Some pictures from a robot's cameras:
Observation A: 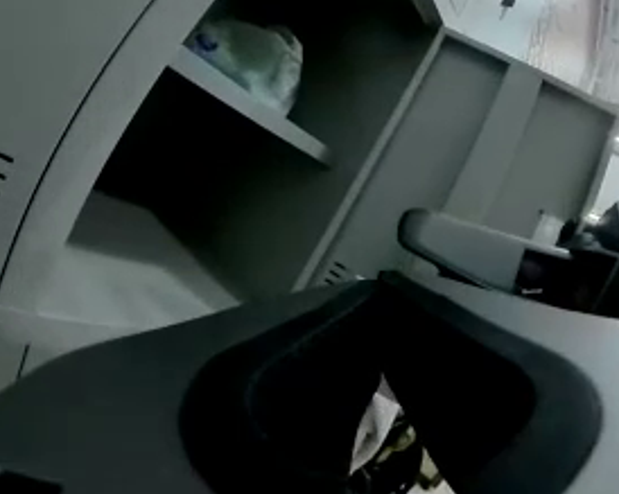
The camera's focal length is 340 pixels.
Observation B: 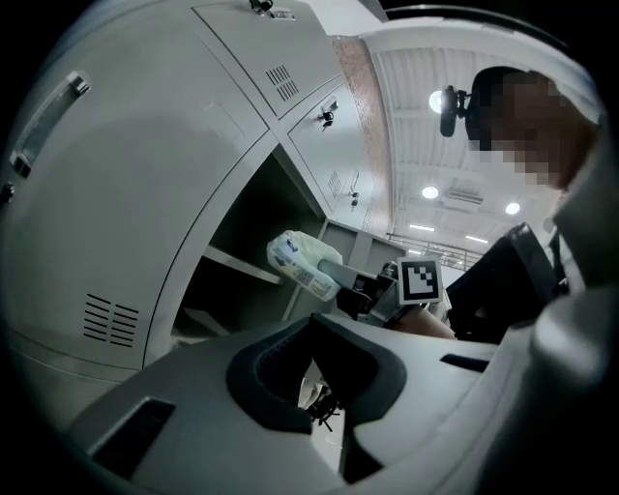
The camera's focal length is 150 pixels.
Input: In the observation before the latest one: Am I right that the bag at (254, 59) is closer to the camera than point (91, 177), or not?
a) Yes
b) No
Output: b
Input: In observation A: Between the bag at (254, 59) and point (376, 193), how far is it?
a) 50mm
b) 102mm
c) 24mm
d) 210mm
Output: d
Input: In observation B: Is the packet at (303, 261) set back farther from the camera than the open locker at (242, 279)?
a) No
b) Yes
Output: a
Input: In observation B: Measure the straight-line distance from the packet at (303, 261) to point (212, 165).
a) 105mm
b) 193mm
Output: b
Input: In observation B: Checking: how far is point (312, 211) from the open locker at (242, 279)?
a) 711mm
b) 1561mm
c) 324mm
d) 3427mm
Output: c
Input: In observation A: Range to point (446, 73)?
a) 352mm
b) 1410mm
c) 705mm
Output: a
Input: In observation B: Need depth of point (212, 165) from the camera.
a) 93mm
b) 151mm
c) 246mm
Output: b
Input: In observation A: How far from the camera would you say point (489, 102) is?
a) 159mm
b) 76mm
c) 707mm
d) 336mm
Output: d
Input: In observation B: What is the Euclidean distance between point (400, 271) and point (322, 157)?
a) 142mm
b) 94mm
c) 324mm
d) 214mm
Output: c
